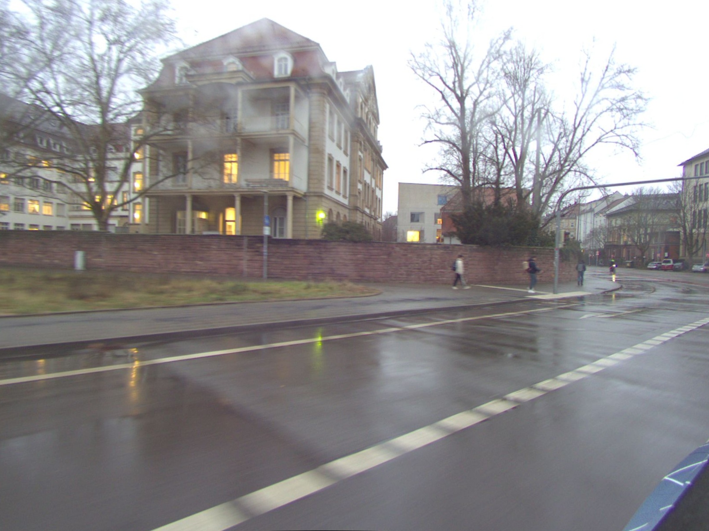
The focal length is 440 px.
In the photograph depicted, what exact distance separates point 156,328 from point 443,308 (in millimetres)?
9095

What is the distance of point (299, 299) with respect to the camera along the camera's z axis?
13.7m

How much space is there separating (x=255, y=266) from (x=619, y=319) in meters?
17.2

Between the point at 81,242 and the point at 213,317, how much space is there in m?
21.0

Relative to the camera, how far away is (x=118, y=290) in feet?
40.5

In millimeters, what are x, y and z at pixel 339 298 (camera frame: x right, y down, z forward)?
(-530, 1060, 14880)

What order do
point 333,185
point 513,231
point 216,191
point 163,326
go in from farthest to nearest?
point 333,185 > point 216,191 > point 513,231 > point 163,326

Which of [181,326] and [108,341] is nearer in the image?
[108,341]

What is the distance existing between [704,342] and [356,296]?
9.50 meters

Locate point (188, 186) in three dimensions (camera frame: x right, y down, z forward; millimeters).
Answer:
(-13723, -6252, 35334)

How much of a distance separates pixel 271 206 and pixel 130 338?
30.1 meters

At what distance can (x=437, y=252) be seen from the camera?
84.2ft

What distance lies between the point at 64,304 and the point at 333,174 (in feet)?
103

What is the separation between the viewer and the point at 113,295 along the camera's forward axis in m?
11.8

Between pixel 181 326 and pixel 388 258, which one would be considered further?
pixel 388 258

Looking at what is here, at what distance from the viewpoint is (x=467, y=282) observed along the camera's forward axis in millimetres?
26382

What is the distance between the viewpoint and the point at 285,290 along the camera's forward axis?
15.7 meters

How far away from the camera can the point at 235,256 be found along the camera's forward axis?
949 inches

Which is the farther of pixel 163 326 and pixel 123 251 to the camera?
pixel 123 251

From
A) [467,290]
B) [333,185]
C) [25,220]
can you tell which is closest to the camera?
[467,290]

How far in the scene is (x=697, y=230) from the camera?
7236 centimetres

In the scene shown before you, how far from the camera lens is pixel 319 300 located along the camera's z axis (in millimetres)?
14156

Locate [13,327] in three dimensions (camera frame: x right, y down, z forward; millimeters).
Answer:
(-6367, 1119, 7840)
